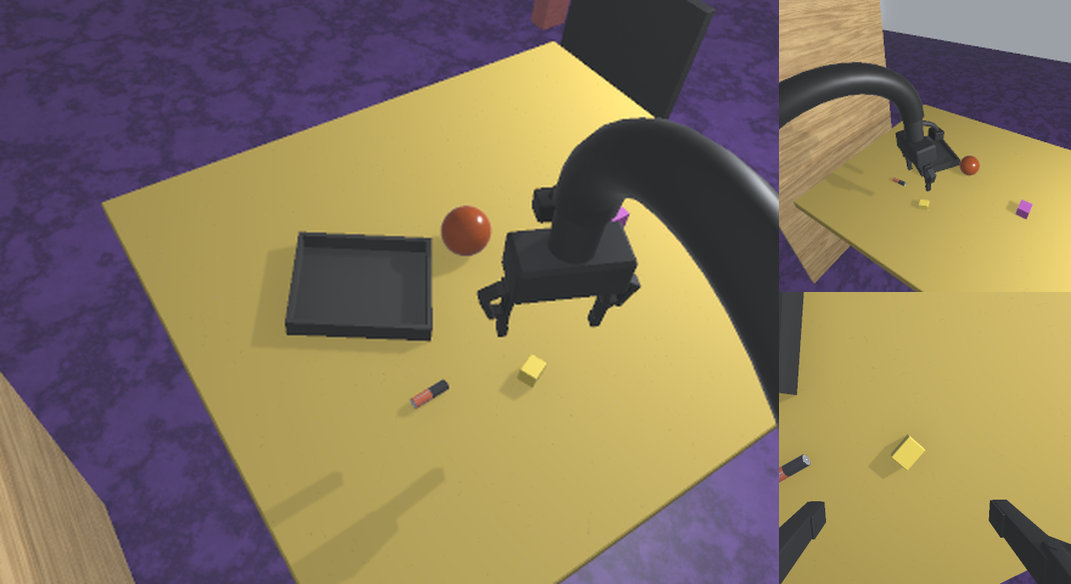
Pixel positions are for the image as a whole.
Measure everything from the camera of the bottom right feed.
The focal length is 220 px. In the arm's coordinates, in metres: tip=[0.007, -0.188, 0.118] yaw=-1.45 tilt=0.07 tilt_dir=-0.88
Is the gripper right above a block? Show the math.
Block: at (907, 453)
Going straight down, the gripper lands at: (899, 460)
Gap right in the picture: about 0.007 m
Gap up in the picture: about 0.013 m
Picture right, in the arm's axes = (cos(yaw), sin(yaw)) = (cos(-1.45), sin(-1.45)) = (0.121, -0.993)
Picture up, in the arm's axes = (-sin(yaw), cos(yaw)) = (0.993, 0.121)
Move = gap right * picture right + gap up * picture up = 0.007 * (0.121, -0.993) + 0.013 * (0.993, 0.121) = (0.014, -0.005) m
Goal = tip + move = (0.007, -0.188) + (0.014, -0.005) = (0.021, -0.193) m
Length of the move = sqrt(0.014^2 + (-0.005)^2) = 0.015 m
Lined up (within 0.02 m)? 0.015 < 0.02, so yes
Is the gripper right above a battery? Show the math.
Battery: at (786, 470)
Going straight down, the gripper lands at: (899, 460)
Gap right in the picture: about -0.122 m
Gap up in the picture: about -0.005 m
Picture right, in the arm's axes = (cos(yaw), sin(yaw)) = (cos(-1.45), sin(-1.45)) = (0.121, -0.993)
Picture up, in the arm's axes = (-sin(yaw), cos(yaw)) = (0.993, 0.121)
Move = gap right * picture right + gap up * picture up = -0.122 * (0.121, -0.993) + (-0.005) * (0.993, 0.121) = (-0.020, 0.121) m
Goal = tip + move = (0.007, -0.188) + (-0.020, 0.121) = (-0.013, -0.067) m
Length of the move = sqrt((-0.020)^2 + 0.121^2) = 0.123 m
Lined up (within 0.02 m)? 0.123 >= 0.02, so no
